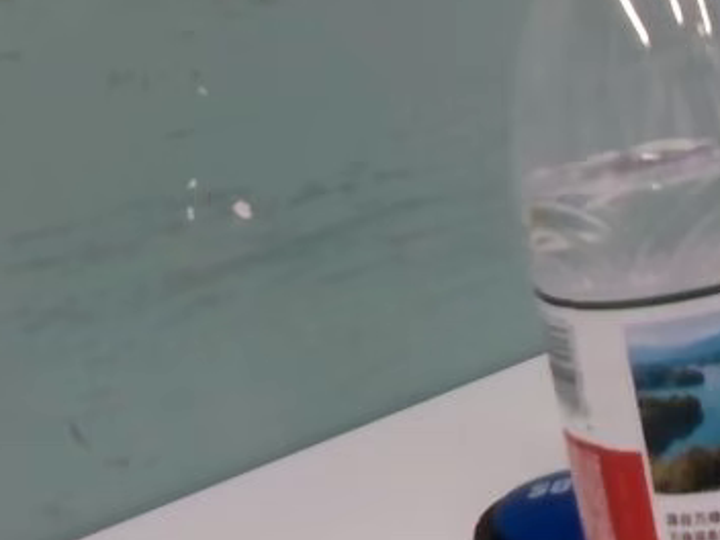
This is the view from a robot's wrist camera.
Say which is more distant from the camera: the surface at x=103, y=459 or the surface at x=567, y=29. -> The surface at x=103, y=459.
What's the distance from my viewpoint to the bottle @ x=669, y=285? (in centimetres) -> 27.7 cm.
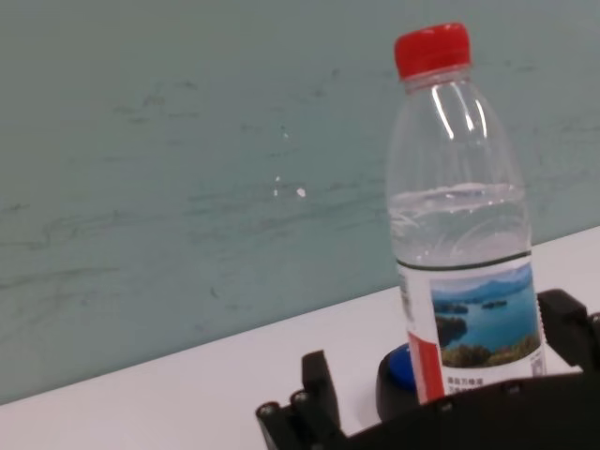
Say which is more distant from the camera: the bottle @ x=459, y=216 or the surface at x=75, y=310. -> The surface at x=75, y=310.
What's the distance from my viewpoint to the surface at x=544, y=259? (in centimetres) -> 62.6 cm.
